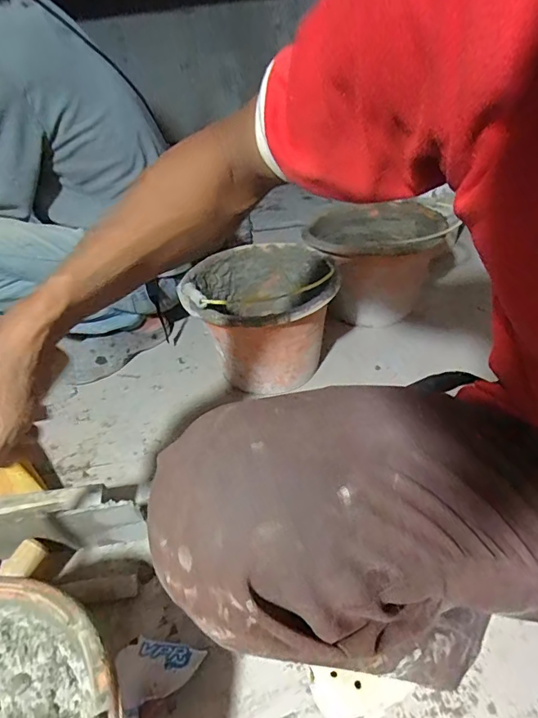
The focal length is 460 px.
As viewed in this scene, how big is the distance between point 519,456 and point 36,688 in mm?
413

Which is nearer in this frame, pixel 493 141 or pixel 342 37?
pixel 493 141

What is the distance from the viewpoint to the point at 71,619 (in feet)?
1.204

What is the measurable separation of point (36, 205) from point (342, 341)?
0.623 m

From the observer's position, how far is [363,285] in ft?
2.946

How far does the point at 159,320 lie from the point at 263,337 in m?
0.353

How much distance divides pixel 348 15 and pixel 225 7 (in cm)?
195.7

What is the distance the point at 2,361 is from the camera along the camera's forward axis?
1.068ft

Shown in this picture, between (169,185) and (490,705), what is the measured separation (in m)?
0.565

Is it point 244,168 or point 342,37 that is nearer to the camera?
point 342,37

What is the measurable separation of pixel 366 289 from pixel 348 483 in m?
0.735

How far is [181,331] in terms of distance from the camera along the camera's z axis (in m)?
1.041

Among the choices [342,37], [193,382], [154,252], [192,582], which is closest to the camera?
[192,582]

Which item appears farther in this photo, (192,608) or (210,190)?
(210,190)

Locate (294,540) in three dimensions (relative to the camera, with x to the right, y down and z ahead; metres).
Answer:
(0.011, 0.076, 0.194)

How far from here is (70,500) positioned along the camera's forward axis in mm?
605

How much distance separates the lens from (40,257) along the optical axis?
2.551 ft

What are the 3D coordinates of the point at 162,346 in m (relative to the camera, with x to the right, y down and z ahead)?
(-0.233, -0.028, 1.013)

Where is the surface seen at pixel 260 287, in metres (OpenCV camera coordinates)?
(-0.018, -0.147, 0.954)

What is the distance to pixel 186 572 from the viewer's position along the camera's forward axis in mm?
207

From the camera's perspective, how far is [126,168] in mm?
831

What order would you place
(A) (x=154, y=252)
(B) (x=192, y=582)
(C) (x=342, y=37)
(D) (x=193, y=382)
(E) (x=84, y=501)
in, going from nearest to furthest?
(B) (x=192, y=582), (C) (x=342, y=37), (A) (x=154, y=252), (E) (x=84, y=501), (D) (x=193, y=382)

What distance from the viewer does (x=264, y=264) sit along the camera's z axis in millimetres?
956
